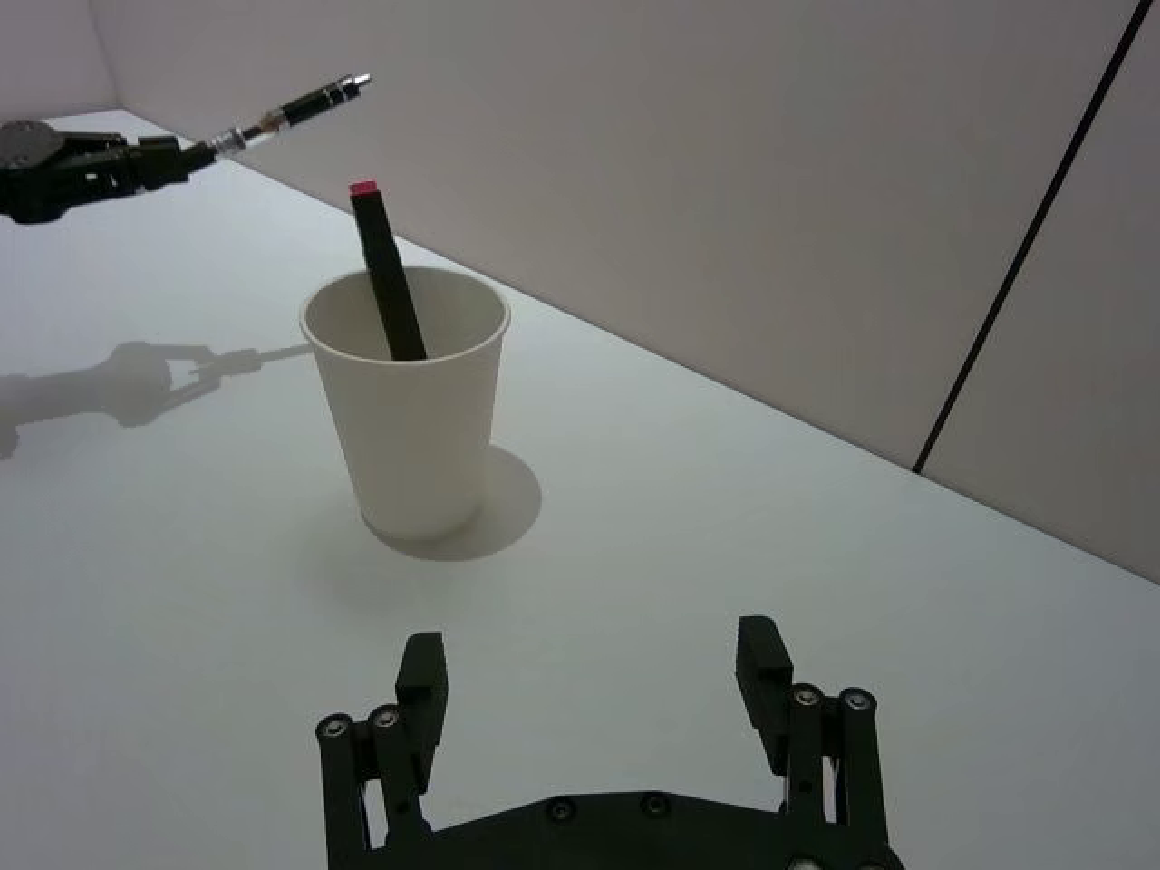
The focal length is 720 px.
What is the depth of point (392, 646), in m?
0.320
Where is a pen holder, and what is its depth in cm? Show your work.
Pixel: (419, 423)
Opposite edges: (325, 391), (492, 415)
Span in pixels = √((492 - 325)² + (415 - 391)²) = 169 px
Actual span ≈ 7.5 cm
Depth = focal length · actual span / span in pixels = 720 · 7.5 / 169 = 32.0 cm
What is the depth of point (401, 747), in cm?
14.2
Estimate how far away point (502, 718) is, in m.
0.297
